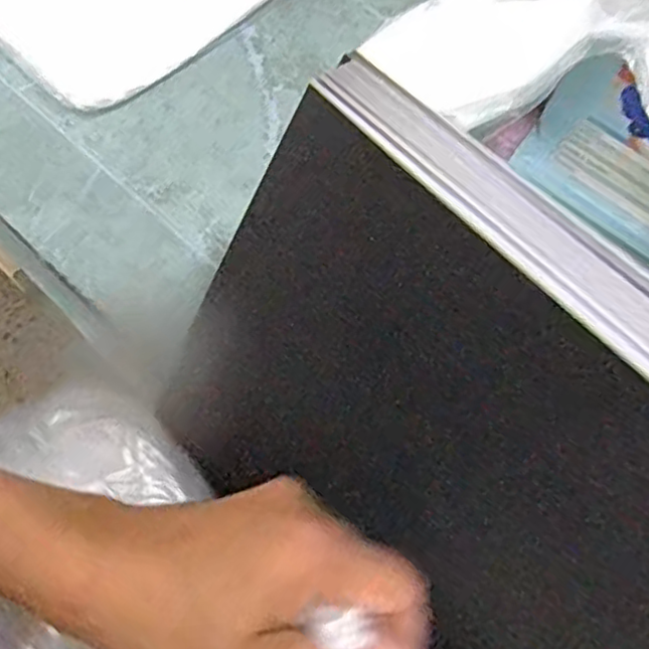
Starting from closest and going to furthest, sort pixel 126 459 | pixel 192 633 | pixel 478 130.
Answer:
pixel 192 633 → pixel 126 459 → pixel 478 130

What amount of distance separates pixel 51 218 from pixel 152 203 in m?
0.06

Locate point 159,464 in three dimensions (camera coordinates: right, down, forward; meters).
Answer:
(-0.076, 0.062, 0.317)

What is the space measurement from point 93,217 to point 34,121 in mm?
80

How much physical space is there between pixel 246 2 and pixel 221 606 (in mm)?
383

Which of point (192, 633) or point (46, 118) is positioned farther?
point (46, 118)

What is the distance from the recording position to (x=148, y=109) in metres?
0.41

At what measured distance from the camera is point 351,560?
23.1 cm

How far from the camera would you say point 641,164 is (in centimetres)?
40.8

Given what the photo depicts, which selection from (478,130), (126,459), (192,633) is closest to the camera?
(192,633)

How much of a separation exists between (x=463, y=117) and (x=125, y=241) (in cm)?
21.3

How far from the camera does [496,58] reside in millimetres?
405

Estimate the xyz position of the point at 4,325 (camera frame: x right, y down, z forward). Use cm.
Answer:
(-57.9, -0.1, 119.9)

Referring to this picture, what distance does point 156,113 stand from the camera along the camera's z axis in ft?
1.36

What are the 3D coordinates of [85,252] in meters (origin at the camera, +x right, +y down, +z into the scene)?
(-0.139, -0.042, 0.381)

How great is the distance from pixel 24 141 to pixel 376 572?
1.074ft

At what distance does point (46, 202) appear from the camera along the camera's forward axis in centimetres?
38.9

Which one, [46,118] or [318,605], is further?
[46,118]

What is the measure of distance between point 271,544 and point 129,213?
237 millimetres

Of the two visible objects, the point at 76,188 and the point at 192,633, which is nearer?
the point at 192,633

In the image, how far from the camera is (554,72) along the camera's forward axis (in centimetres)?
34.4

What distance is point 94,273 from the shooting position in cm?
37.6

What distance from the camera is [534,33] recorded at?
1.287ft
